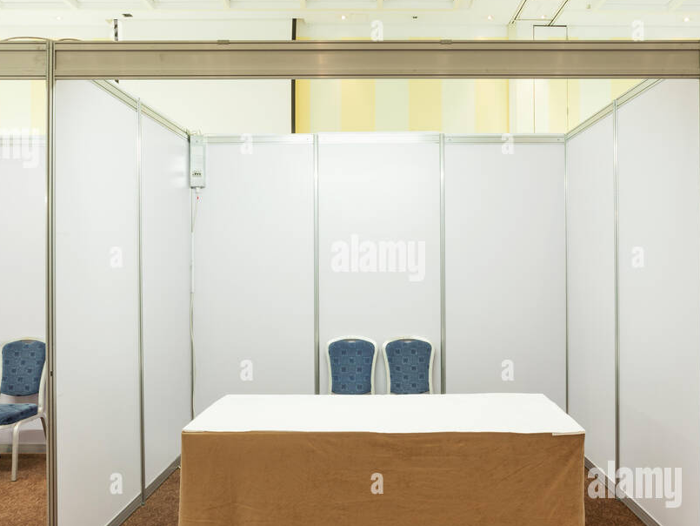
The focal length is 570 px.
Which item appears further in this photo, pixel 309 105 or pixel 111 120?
pixel 309 105

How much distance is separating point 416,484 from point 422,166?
3135 mm

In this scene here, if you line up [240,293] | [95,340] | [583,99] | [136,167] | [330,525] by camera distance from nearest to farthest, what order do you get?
[330,525]
[95,340]
[136,167]
[240,293]
[583,99]

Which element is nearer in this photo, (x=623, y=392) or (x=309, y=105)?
(x=623, y=392)

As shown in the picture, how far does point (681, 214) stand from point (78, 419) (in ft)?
11.4

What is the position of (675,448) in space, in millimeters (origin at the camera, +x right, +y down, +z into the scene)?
(1831, 1039, 3042)

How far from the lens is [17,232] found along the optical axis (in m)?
5.31

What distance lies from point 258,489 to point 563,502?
150 cm

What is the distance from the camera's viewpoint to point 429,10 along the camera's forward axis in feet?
22.0

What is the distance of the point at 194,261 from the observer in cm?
526

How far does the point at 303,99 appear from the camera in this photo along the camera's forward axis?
667 cm

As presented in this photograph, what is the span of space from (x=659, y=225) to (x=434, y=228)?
85.1 inches

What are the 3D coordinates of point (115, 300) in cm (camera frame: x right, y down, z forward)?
(-147, 24, 365)

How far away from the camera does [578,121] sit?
21.6 ft

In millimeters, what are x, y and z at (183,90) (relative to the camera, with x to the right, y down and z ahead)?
(-1917, -1983, 6840)

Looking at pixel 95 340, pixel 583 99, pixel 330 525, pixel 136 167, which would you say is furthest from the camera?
pixel 583 99

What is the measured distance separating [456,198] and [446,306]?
0.98 meters

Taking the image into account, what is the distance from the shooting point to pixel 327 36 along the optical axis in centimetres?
713

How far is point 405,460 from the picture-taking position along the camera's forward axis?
2.75 m

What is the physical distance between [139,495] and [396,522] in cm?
212

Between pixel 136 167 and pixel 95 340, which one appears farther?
pixel 136 167

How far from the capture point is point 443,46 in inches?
114

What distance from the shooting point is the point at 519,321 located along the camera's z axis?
16.6 feet
